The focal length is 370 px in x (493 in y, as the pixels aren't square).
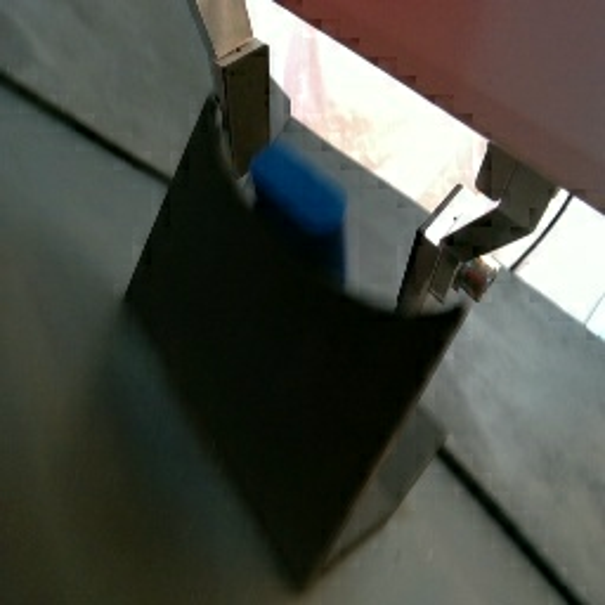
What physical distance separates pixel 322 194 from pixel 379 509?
3.91 inches

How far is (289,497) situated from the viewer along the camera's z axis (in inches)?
4.32

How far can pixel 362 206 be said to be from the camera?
0.464 m

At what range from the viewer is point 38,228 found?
15.7cm

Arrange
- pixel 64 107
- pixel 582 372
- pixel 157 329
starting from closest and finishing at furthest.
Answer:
1. pixel 157 329
2. pixel 64 107
3. pixel 582 372

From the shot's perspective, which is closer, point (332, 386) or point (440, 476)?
point (332, 386)

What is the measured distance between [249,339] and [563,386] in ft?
1.064

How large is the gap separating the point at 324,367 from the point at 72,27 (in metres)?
0.340

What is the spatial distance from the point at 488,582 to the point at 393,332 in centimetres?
15.0

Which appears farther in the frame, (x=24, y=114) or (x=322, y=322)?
(x=24, y=114)

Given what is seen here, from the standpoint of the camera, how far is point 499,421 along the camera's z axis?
1.001 feet

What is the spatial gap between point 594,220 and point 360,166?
0.958ft

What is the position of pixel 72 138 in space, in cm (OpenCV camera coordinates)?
(-17.8, -10.0, 29.2)

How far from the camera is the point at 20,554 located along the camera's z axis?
0.067 meters

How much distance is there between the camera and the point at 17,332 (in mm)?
106

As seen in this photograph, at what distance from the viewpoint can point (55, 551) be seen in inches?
2.81

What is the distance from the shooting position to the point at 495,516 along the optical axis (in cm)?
26.9

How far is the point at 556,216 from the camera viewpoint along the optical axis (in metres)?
0.455

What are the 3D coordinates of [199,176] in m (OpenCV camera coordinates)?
(-0.038, -0.039, 0.147)

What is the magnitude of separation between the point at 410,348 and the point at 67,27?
0.355 m

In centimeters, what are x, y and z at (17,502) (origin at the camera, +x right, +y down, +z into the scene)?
(-5.6, 3.0, 7.3)

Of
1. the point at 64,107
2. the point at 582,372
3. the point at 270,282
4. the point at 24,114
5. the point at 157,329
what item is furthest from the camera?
the point at 582,372

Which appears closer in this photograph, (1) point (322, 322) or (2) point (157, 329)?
(1) point (322, 322)
